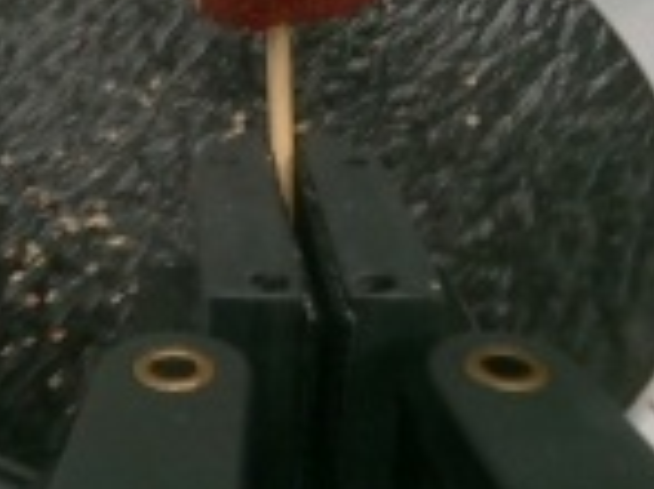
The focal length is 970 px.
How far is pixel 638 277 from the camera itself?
0.21 meters

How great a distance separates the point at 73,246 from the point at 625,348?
107mm

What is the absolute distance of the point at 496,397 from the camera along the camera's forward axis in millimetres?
66

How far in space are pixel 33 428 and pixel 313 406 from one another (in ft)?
0.28

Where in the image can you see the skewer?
(282, 104)

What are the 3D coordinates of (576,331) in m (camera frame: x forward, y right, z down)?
(0.198, 0.047, 0.016)

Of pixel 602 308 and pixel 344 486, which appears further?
pixel 602 308

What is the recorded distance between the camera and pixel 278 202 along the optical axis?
84 millimetres

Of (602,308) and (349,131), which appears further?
(349,131)

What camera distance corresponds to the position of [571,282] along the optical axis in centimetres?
20.7

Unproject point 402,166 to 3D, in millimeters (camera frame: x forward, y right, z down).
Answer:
(225, 16, -18)

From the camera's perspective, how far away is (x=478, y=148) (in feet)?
0.76

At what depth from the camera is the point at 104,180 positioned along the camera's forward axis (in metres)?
0.20

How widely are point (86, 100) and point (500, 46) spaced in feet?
0.35

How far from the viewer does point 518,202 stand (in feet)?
0.73

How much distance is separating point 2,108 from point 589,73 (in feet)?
0.47

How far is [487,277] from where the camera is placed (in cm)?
20.7
